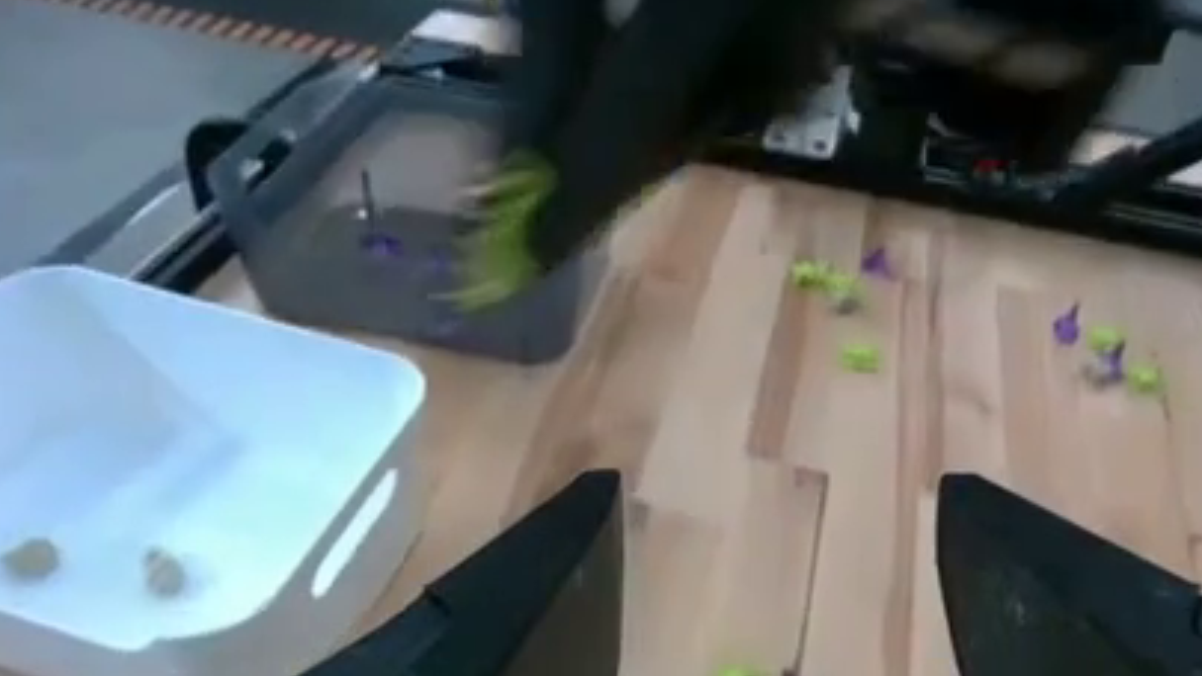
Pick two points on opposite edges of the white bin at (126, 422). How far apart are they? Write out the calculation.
True size: about 15.7 cm
Opposite edges: (29, 674), (136, 285)
Size in the image = sqrt((136 - 29)^2 + (674 - 285)^2) = 403 px
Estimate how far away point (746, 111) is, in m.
0.193
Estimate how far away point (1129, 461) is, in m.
0.498
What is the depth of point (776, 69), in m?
0.184
